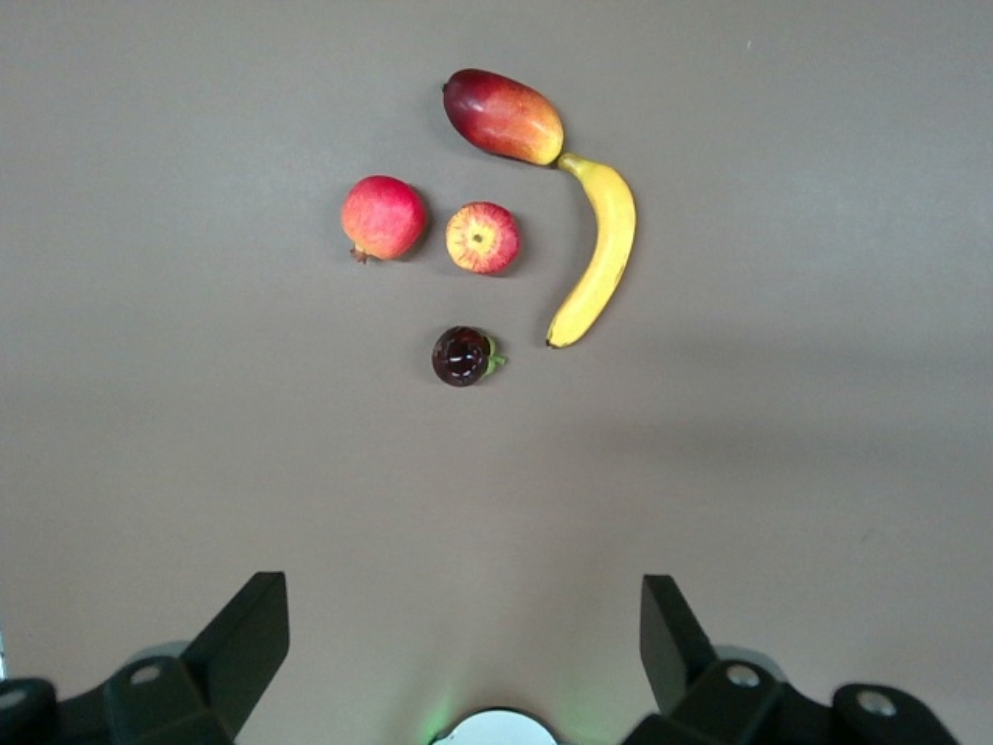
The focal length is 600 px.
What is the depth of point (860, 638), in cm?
68.5
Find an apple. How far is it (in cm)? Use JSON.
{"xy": [481, 232], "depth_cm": 56.4}
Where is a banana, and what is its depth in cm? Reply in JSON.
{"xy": [612, 200], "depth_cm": 57.4}
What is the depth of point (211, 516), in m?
0.711
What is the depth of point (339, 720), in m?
0.758
